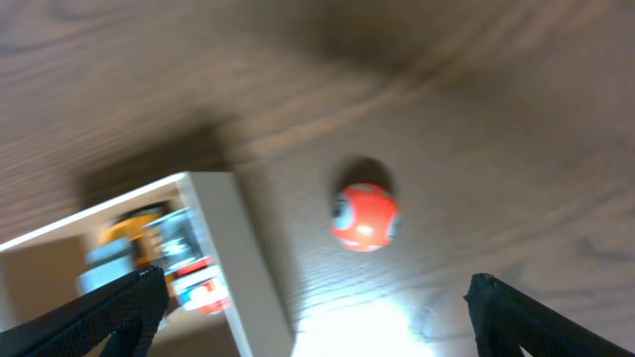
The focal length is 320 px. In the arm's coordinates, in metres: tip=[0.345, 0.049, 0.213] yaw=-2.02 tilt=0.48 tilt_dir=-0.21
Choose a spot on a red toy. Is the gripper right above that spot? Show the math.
Red toy: at (367, 208)
Where the gripper would land: (339, 226)
Gap right in the picture: about 0.022 m
Gap up in the picture: about 0.016 m
Picture right, in the arm's axes = (cos(yaw), sin(yaw)) = (cos(-2.02), sin(-2.02)) = (-0.434, -0.901)
Picture up, in the arm's axes = (-sin(yaw), cos(yaw)) = (0.901, -0.434)
Move = gap right * picture right + gap up * picture up = 0.022 * (-0.434, -0.901) + 0.016 * (0.901, -0.434) = (0.005, -0.027) m
Goal = tip + move = (0.345, 0.049) + (0.005, -0.027) = (0.350, 0.022) m
Distance to move = sqrt(0.005^2 + (-0.027)^2) = 0.027 m
Lined up (within 0.02 m)? 0.027 >= 0.02, so no
